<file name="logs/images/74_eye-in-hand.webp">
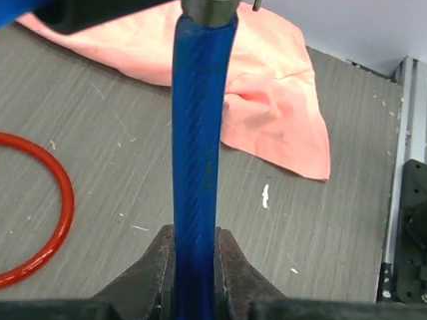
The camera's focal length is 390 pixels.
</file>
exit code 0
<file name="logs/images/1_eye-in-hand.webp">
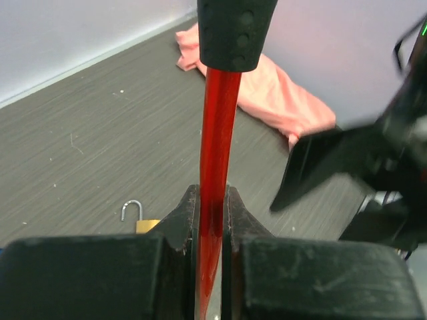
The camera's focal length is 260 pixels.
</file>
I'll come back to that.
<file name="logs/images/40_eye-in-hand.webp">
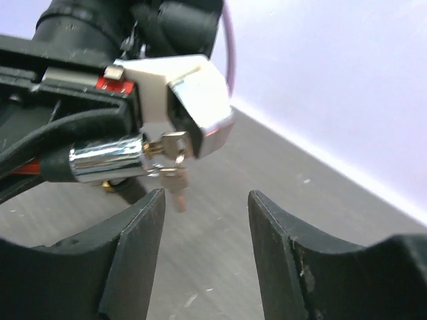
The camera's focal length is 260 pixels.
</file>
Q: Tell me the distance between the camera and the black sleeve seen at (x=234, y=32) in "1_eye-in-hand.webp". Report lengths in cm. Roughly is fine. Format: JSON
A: {"result_cm": 7}
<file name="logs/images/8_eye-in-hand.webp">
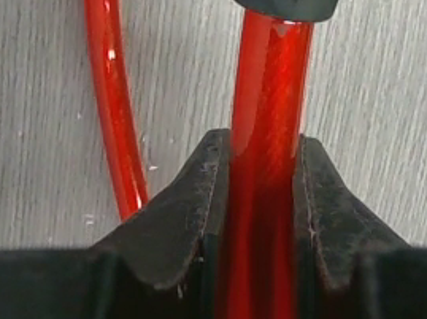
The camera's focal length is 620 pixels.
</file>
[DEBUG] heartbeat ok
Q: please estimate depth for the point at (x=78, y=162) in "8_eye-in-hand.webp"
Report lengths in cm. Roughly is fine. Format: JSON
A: {"result_cm": 26}
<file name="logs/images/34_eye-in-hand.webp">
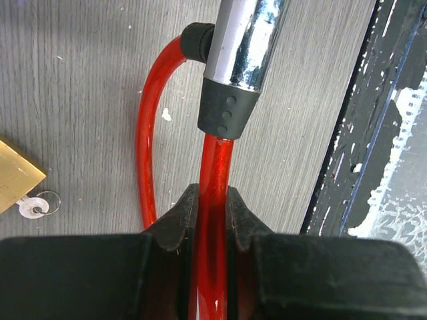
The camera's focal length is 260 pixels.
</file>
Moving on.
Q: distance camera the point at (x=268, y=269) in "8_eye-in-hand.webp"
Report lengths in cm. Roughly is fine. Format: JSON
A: {"result_cm": 12}
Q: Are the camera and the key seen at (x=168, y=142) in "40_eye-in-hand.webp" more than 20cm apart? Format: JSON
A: {"result": false}
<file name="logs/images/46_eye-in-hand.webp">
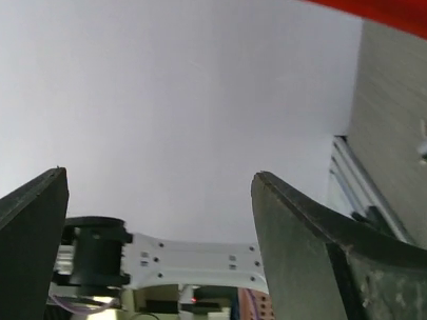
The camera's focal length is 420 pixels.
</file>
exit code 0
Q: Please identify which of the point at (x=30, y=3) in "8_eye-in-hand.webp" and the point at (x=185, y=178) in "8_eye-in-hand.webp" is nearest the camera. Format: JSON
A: {"result": "point at (x=185, y=178) in \"8_eye-in-hand.webp\""}
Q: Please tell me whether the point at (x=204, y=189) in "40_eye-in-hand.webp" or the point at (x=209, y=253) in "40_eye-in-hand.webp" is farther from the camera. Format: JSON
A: {"result": "point at (x=204, y=189) in \"40_eye-in-hand.webp\""}
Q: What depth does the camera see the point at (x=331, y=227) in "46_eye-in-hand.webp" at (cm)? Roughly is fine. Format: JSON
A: {"result_cm": 10}
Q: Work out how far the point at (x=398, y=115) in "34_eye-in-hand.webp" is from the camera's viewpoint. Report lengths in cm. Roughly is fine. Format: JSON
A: {"result_cm": 32}
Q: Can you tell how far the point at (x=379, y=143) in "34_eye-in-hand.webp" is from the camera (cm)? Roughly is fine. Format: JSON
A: {"result_cm": 33}
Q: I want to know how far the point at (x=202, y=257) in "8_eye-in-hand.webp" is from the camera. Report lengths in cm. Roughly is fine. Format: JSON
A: {"result_cm": 8}
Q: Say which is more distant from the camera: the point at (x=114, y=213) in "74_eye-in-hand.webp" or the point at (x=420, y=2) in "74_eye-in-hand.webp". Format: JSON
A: {"result": "point at (x=420, y=2) in \"74_eye-in-hand.webp\""}
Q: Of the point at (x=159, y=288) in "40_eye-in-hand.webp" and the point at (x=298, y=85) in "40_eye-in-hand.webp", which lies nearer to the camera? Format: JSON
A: {"result": "point at (x=159, y=288) in \"40_eye-in-hand.webp\""}
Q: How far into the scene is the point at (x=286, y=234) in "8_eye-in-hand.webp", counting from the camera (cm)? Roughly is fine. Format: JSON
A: {"result_cm": 12}
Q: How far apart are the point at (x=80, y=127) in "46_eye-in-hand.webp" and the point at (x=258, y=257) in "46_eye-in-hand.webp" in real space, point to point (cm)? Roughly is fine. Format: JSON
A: {"result_cm": 46}
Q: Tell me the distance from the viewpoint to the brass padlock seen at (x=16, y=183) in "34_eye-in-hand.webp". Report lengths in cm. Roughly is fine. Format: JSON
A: {"result_cm": 17}
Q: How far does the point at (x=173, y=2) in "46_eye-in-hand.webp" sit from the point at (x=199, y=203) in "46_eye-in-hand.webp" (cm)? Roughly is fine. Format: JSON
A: {"result_cm": 42}
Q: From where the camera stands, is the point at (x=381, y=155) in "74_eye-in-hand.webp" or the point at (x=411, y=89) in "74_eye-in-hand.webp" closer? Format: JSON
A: {"result": "point at (x=381, y=155) in \"74_eye-in-hand.webp\""}
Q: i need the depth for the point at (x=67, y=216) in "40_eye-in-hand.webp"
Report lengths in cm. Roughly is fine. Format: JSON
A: {"result_cm": 32}
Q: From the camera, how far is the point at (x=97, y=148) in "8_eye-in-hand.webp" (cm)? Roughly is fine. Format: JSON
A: {"result_cm": 26}
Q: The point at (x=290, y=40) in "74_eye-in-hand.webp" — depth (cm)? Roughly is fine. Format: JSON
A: {"result_cm": 58}
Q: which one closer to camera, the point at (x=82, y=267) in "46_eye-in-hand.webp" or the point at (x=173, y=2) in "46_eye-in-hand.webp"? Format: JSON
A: {"result": "point at (x=82, y=267) in \"46_eye-in-hand.webp\""}
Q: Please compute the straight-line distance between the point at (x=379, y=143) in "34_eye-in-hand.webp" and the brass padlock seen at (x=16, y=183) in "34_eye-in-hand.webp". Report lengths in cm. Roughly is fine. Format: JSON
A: {"result_cm": 38}
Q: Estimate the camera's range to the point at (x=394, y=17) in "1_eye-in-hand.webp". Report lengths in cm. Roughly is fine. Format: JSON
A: {"result_cm": 57}
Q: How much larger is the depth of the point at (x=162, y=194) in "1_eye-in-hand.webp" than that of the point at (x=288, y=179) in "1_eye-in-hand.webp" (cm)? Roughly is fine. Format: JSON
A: {"result_cm": 28}
